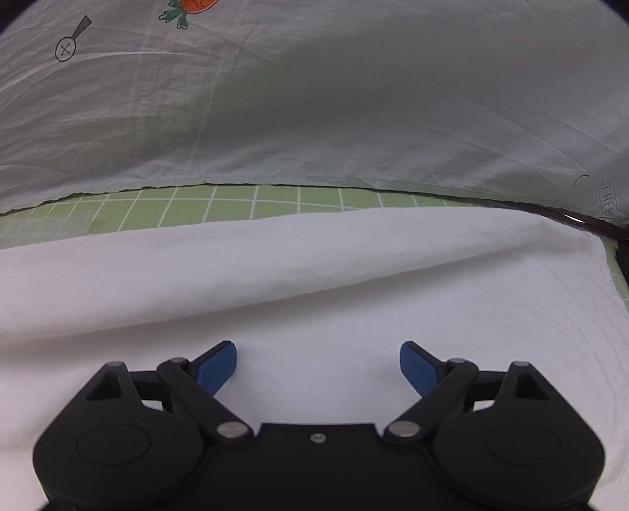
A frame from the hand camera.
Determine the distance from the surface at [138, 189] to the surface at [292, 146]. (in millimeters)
161mm

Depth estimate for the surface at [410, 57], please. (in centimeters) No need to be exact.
19cm

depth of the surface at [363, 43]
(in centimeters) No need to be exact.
18cm

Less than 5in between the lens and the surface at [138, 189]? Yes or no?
No

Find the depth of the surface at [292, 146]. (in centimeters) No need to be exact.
26cm

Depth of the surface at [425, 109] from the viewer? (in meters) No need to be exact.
0.23m

